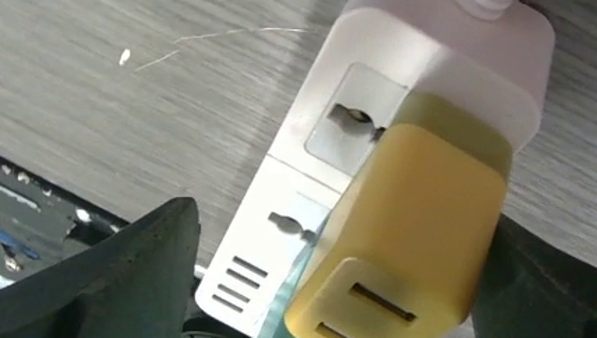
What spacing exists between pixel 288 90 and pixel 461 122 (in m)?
0.073

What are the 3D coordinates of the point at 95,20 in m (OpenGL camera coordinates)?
(-0.063, 0.047, -0.191)

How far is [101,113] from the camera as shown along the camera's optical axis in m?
0.225

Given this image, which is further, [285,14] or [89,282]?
[285,14]

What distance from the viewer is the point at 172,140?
220 mm

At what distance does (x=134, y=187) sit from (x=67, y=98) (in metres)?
0.046

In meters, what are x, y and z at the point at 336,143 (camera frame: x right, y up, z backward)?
(0.009, 0.006, -0.145)

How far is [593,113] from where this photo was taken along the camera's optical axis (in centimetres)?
14.9

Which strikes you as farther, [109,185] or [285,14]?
[109,185]

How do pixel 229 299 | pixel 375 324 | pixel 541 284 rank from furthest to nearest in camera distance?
pixel 229 299, pixel 375 324, pixel 541 284

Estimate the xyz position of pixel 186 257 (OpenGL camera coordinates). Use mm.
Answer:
(-26, -21, -144)

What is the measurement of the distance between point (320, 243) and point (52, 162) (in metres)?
0.171

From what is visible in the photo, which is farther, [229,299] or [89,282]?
[229,299]

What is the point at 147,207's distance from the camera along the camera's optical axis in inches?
10.20

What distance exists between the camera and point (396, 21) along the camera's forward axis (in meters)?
0.116

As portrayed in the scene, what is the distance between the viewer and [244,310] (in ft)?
0.741

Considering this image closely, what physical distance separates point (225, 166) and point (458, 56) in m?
0.120

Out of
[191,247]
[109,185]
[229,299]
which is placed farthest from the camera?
[109,185]

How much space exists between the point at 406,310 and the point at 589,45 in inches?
3.11

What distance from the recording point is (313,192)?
0.531 feet

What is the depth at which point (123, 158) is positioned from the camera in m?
0.239

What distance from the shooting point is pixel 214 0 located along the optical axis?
0.169 meters
